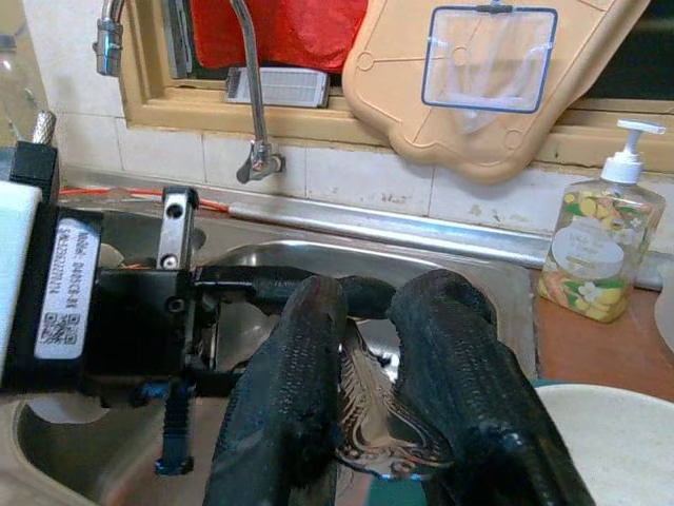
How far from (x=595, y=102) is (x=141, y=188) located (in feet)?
2.23

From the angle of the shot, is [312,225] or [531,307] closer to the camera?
[531,307]

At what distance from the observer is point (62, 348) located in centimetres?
10.2

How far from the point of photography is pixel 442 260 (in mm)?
498

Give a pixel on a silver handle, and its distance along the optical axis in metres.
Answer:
[379,423], 0.072 metres

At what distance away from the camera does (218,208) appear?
651mm

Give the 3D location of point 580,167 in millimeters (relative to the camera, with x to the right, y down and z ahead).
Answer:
(280, -95, 480)

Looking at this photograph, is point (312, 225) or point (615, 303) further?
point (312, 225)

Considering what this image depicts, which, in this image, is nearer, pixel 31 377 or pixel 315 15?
pixel 31 377

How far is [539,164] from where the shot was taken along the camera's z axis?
1.621ft

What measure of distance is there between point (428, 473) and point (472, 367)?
0.054 ft

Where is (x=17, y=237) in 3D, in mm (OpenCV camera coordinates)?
(-72, -3, 96)

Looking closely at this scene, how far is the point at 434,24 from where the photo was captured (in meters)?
0.45

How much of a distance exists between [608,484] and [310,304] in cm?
20.1

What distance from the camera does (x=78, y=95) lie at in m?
0.72

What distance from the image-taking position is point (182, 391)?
0.16m

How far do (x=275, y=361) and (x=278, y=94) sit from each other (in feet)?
2.02

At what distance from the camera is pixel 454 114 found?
0.49m
